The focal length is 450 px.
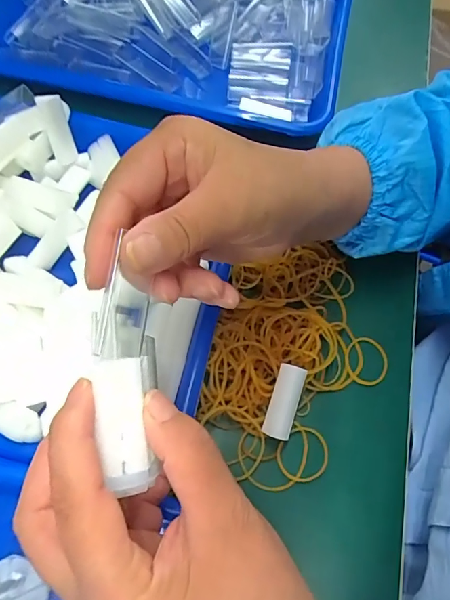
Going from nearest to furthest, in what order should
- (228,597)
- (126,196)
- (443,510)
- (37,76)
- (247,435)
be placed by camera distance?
(228,597) → (126,196) → (443,510) → (247,435) → (37,76)

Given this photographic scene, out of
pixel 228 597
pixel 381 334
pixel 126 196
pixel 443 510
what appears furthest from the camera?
pixel 381 334

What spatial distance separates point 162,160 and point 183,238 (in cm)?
3.9

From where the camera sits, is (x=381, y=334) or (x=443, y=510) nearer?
(x=443, y=510)

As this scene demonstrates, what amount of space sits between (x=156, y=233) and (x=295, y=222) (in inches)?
3.07

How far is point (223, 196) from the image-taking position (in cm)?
19.4

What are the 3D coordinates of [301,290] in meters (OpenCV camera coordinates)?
(0.056, -0.007, 0.328)

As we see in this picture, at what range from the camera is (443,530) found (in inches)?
9.01

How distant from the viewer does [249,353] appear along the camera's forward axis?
28.7cm

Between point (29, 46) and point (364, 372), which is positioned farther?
point (29, 46)

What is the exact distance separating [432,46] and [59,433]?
87.3 centimetres

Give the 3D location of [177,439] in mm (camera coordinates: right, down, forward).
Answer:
(-18, 54, 177)

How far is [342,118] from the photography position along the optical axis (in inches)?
11.81

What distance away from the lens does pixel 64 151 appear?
346mm

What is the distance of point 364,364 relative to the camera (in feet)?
1.02

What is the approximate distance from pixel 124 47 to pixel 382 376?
362mm

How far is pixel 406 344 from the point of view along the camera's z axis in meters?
0.32

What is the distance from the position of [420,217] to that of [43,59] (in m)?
0.34

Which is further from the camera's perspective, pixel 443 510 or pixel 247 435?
pixel 247 435

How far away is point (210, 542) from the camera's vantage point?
16.3 centimetres

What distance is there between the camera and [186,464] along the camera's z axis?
173mm

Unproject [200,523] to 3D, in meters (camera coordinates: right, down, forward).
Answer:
(-0.008, 0.080, 0.165)

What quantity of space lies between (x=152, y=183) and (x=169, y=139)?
0.069ft
